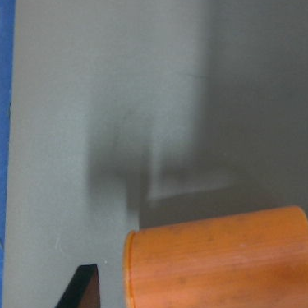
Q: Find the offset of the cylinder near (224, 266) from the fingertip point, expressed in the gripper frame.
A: right: 0.5 cm, up: 0.3 cm and back: 0.2 cm
